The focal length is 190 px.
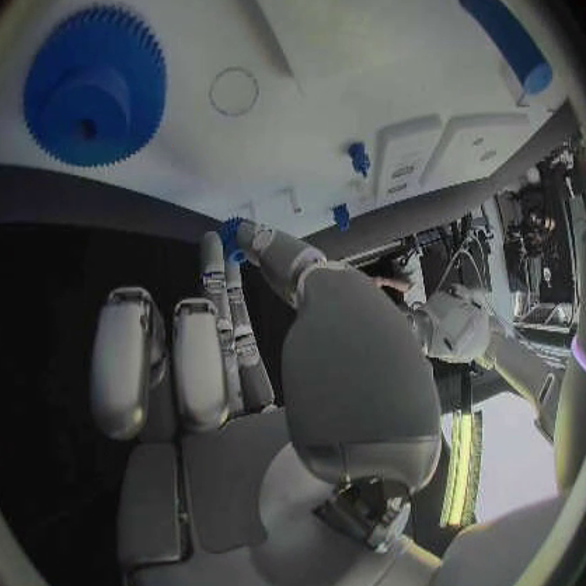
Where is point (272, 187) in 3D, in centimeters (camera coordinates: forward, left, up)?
(16.5, 1.8, 7.8)

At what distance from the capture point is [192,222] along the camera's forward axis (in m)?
0.174

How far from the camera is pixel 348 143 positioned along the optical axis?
0.131 m

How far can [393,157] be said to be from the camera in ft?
0.474

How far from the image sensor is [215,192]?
0.143 m

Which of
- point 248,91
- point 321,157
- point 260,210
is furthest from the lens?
point 260,210

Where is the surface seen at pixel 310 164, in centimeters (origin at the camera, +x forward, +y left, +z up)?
(14.8, -1.6, 8.7)

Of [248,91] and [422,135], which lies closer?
[248,91]

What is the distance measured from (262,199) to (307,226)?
11.9cm

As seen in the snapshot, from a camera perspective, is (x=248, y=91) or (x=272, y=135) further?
(x=272, y=135)

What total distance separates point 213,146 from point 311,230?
224 mm

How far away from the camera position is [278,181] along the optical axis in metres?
0.159

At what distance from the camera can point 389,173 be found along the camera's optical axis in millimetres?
168

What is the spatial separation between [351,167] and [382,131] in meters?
0.046

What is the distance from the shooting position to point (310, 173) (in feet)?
0.524

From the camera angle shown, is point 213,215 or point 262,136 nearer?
point 262,136

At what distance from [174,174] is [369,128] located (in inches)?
5.62

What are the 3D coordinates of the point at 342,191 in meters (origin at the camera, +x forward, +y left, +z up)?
(0.206, -0.059, 0.094)

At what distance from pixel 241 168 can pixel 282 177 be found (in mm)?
40

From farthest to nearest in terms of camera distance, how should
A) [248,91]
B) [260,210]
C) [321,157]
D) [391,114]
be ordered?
[260,210] > [321,157] > [391,114] > [248,91]

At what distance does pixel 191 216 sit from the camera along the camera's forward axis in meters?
0.164

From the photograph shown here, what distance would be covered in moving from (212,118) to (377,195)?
8.44 inches

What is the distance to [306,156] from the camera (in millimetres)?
136
